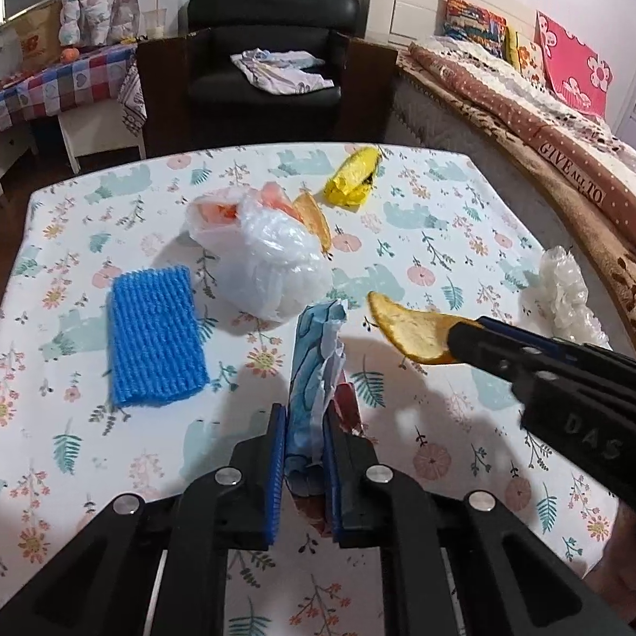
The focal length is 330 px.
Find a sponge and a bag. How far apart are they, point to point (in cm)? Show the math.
Sponge: pixel (158, 356), depth ≈ 17.0 cm
Bag: pixel (272, 271), depth ≈ 17.1 cm
Difference in the image plane ≈ 7.7 cm
Depth difference = 17.1 - 17.0 = 0.1 cm
Distance = √(difference in the image plane² + depth difference²) = √(7.7² + 0.1²) = 7.7 cm
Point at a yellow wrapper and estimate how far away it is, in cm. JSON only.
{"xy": [349, 186], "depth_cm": 26.6}
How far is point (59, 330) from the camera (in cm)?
17.8
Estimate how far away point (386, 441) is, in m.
0.166
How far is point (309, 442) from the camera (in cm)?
10.6
